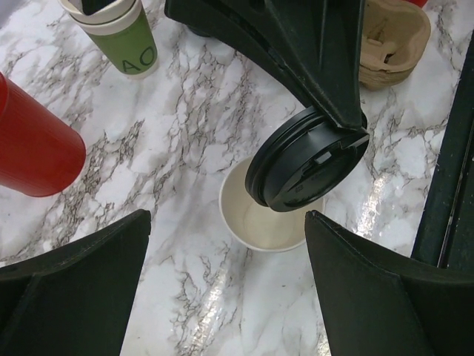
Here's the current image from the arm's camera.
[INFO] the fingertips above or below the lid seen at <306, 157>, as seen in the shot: Below
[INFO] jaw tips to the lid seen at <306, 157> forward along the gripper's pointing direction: 2.9 centimeters
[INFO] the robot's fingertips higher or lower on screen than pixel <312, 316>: Higher
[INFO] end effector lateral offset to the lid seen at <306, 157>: Right: 4.3 centimeters
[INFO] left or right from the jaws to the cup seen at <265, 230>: Right
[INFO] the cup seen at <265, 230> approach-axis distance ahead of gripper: 9.5 centimeters
